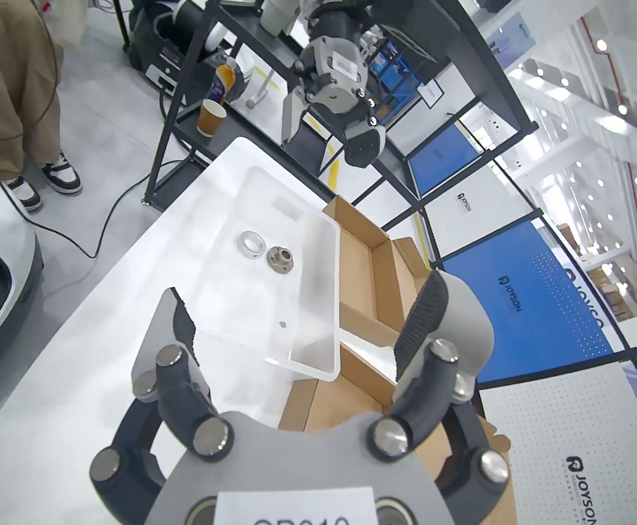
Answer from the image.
**Depth reading at point x=208, y=296 (centimeters)? Reply in plain English.**
I'd say 32.4 centimeters.

**What is the range offset of point x=356, y=385 behind point x=248, y=341 (centimeters)? Reply in plain English.**
8.0 centimeters, approximately.

**Point x=101, y=215 or point x=523, y=355, which one's closer? Reply in plain English.**
That would be point x=101, y=215.

**What depth would a depth sensor at the camera report for point x=545, y=436 (centimeters)? Reply in plain English.**
It's roughly 124.6 centimeters from the lens.

**Please tell me the depth of point x=533, y=251 as seen from the camera. Measure in centimeters. Reply in plain English.**
It's roughly 193.7 centimeters from the lens.

**Any idea how far point x=101, y=215 is from point x=523, y=355 (centimeters)? Reply in plain English.**
Just about 268.8 centimeters.

